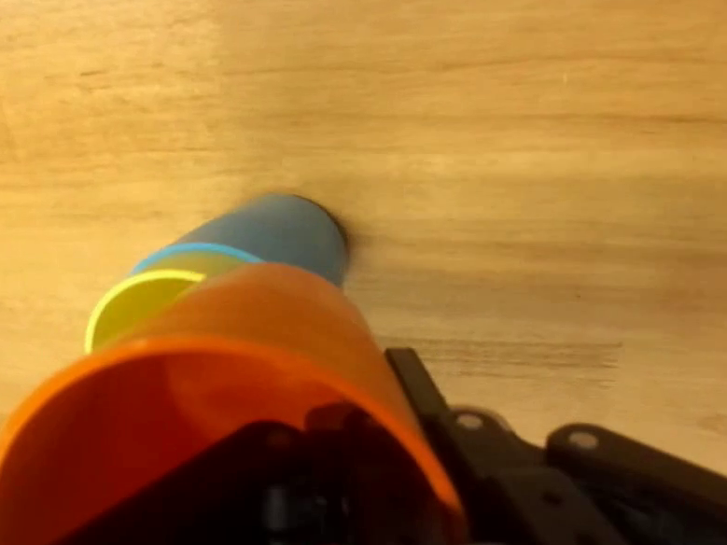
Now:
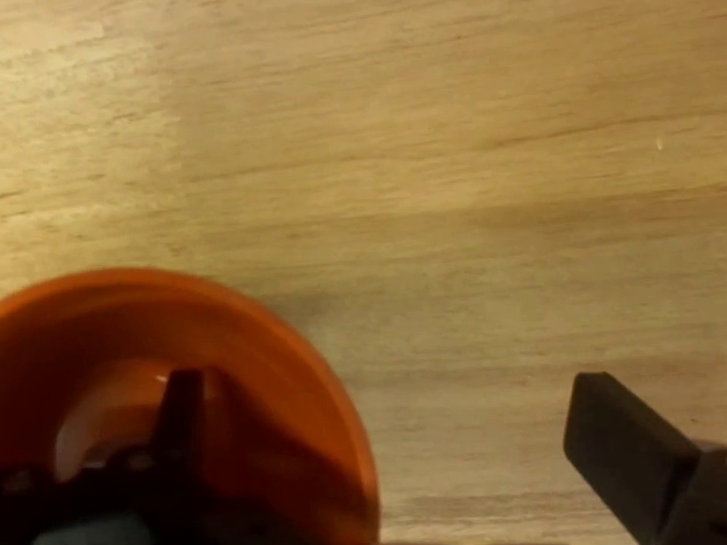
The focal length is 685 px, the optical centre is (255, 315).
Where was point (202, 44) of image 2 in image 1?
out of view
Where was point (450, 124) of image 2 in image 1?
[413, 48]
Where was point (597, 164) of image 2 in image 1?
[518, 89]
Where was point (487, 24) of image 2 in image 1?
out of view
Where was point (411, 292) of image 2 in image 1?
[376, 175]
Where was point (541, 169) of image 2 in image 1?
[477, 89]
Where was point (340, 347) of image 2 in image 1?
[322, 212]
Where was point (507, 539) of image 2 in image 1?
[434, 374]
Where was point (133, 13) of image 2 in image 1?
out of view
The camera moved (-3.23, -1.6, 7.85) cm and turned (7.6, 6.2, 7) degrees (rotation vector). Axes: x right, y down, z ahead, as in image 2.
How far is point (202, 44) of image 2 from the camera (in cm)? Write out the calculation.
In image 1: out of view, so can't triangulate
Depth ≈ 18.5 cm
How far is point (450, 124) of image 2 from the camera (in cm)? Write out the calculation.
In image 1: (413, 48)
Lens distortion: small
With the camera's turn undone = (413, 48) rotated by (-7.6, -6.2, -7) degrees = (305, 140)
Disparity in x = 305 - 450 = -145 px
Pixels from centre = 305 - 255 = 50 px
Depth = (focal length · move right - pixels from centre · move ahead) / disparity = (685 · (-3.23) - 50 · 7.85) / (-145) = (-2212.55 - 392.5) / (-145) = -2605.05 / (-145) = 18.0 cm
